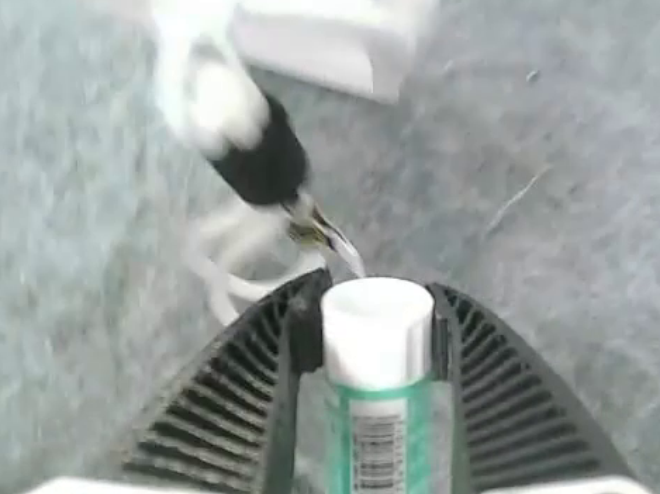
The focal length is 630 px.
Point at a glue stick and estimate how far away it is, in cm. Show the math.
Position in the image: (376, 314)
Edge pixels: (328, 404), (429, 404)
Size in the image = 429 - 328 = 101 px
True size: about 2.0 cm
Distance from the camera = focal length * true size / size in the image = 630 * 2.0 / 101 = 12.5 cm
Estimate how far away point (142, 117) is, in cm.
29.8
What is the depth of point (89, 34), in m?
0.313
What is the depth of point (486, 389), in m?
0.100
